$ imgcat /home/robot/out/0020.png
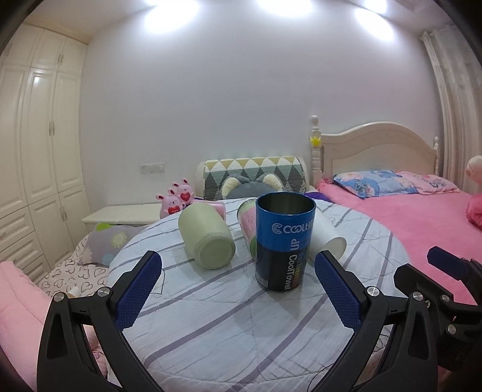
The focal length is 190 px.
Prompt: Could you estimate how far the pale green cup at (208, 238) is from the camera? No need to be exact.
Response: In camera coordinates, the pale green cup at (208, 238) has a depth of 24 centimetres.

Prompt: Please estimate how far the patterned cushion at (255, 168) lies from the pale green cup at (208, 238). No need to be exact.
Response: The straight-line distance between the patterned cushion at (255, 168) and the pale green cup at (208, 238) is 101 centimetres.

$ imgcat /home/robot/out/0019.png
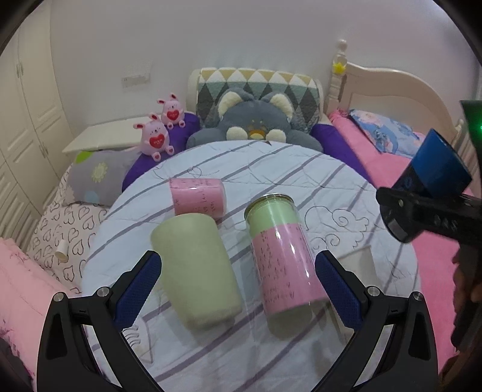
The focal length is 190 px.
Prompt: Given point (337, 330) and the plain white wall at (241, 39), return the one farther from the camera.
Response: Of point (337, 330) and the plain white wall at (241, 39), the camera is farther from the plain white wall at (241, 39).

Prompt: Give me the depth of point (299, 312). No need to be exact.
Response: Along the camera's viewing axis, point (299, 312) is 18 centimetres out.

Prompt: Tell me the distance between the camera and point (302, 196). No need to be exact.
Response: The estimated depth of point (302, 196) from the camera is 30 centimetres.

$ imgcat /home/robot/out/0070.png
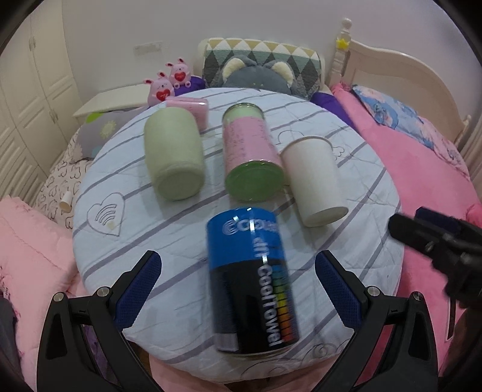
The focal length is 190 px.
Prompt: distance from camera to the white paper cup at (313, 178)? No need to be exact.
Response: The camera depth at the white paper cup at (313, 178) is 18 centimetres.

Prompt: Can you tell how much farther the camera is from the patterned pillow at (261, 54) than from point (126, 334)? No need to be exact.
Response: The patterned pillow at (261, 54) sits deeper in the scene than point (126, 334), by 66 centimetres.

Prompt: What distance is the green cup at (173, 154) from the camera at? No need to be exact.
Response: From where the picture was taken, the green cup at (173, 154) is about 18 centimetres away.

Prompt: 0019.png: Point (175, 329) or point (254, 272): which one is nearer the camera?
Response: Of point (175, 329) and point (254, 272), nearest the camera position is point (175, 329).

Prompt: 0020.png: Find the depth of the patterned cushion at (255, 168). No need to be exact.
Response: Measured from the camera, the patterned cushion at (255, 168) is 120 centimetres away.

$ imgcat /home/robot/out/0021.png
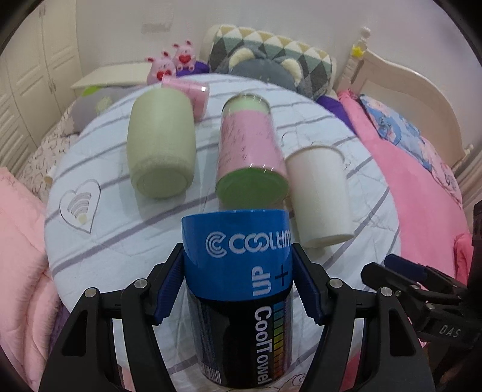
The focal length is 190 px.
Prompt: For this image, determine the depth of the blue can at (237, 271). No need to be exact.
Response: The z-distance from the camera to the blue can at (237, 271) is 8 centimetres.

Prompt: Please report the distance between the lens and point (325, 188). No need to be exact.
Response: From the viewpoint of this photo, point (325, 188) is 15 centimetres away.

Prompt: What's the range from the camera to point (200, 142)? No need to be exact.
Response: Point (200, 142) appears at a camera distance of 23 centimetres.

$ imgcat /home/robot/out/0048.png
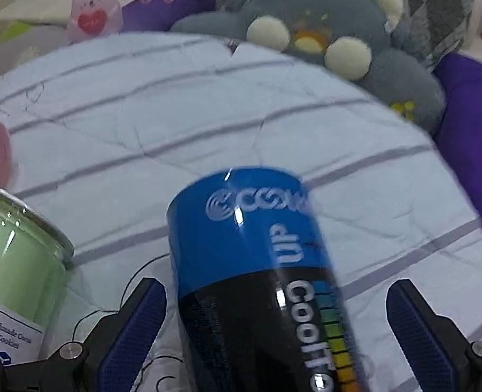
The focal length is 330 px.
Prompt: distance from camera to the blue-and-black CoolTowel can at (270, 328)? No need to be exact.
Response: From where the picture was taken, the blue-and-black CoolTowel can at (270, 328) is about 9 centimetres away.

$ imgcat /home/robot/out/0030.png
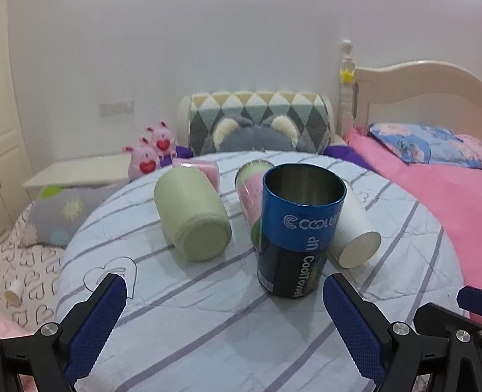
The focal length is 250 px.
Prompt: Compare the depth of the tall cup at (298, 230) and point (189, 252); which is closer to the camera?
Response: When the tall cup at (298, 230) and point (189, 252) are compared by distance to the camera, the closer is the tall cup at (298, 230).

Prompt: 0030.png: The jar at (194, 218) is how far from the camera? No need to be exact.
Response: The range from the camera to the jar at (194, 218) is 24 centimetres.

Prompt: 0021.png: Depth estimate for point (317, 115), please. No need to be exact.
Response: The range from the camera to point (317, 115) is 34 centimetres.

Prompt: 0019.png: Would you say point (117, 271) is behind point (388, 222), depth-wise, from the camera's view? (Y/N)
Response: Y.

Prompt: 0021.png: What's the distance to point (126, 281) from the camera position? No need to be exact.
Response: The distance between the camera and point (126, 281) comes out to 13 centimetres.

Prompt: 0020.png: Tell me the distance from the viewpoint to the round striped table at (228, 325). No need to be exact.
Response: The round striped table at (228, 325) is at a depth of 15 centimetres.

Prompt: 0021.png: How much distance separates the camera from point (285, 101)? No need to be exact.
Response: The camera depth at point (285, 101) is 34 centimetres.

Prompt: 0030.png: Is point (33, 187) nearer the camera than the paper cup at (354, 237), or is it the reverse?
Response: Of the paper cup at (354, 237) and point (33, 187), the one nearer the lens is the paper cup at (354, 237).

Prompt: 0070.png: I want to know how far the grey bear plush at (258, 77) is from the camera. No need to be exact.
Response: As far as I can tell, the grey bear plush at (258, 77) is 76 centimetres from the camera.

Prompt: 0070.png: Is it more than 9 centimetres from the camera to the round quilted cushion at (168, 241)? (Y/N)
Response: Y.

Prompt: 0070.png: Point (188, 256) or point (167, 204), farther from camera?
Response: Of point (188, 256) and point (167, 204), the camera is farther from point (167, 204).

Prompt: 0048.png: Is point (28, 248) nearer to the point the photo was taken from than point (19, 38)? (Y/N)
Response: Y.

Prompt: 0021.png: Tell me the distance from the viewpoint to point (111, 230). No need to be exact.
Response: Point (111, 230) lies at roughly 15 centimetres from the camera.

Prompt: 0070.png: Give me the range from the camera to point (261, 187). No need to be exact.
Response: The estimated depth of point (261, 187) from the camera is 20 centimetres.

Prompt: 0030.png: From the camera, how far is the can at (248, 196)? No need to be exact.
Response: The can at (248, 196) has a depth from the camera of 30 centimetres.

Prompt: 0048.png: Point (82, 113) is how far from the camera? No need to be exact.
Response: The distance from the camera to point (82, 113) is 23 centimetres.

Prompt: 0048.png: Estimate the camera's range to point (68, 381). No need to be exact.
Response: Relative to the camera, point (68, 381) sits at a depth of 6 centimetres.

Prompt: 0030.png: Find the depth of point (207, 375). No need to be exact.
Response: The z-distance from the camera to point (207, 375) is 15 centimetres.

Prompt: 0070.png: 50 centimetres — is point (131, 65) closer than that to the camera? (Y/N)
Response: N.

